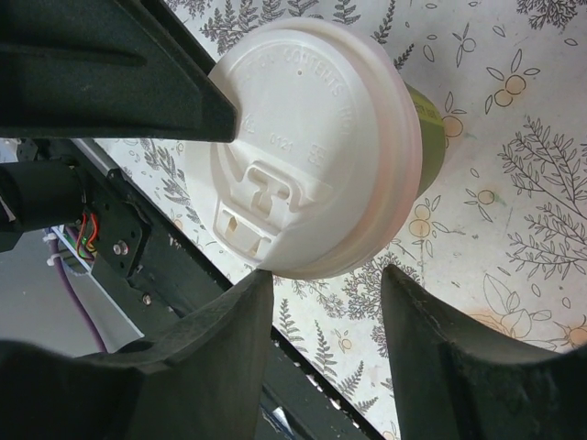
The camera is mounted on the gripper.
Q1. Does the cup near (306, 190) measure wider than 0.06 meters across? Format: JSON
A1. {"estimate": true}

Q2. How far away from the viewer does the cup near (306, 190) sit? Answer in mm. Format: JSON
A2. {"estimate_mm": 127}

